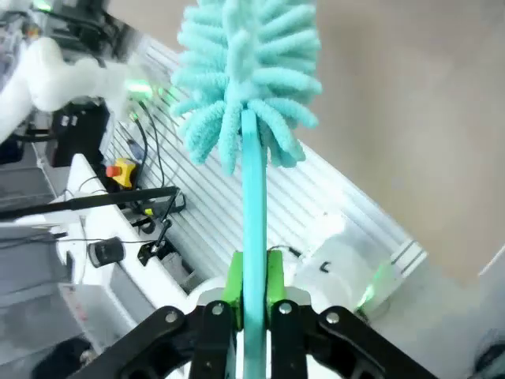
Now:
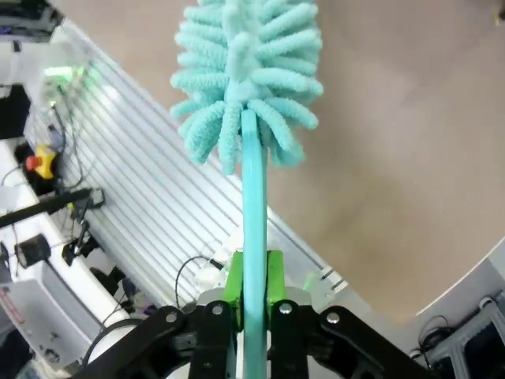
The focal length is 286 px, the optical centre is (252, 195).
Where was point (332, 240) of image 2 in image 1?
[402, 203]
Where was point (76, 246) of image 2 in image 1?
[155, 246]
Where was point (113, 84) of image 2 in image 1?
hidden
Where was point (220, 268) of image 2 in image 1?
[298, 256]
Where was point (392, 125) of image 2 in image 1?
[439, 102]
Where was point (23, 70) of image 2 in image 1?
[107, 84]
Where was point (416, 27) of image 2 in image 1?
[444, 26]
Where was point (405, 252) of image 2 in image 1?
[465, 209]
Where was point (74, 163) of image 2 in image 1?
[155, 173]
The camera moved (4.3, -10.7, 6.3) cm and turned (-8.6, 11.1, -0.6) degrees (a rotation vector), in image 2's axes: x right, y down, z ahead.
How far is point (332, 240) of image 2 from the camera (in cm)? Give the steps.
In image 1: (402, 203)
Lens distortion: too large to triangulate
Depth ≈ 36.7 cm
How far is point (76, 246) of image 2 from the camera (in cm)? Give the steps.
In image 1: (155, 246)
Lens distortion: too large to triangulate
Depth ≈ 65.1 cm
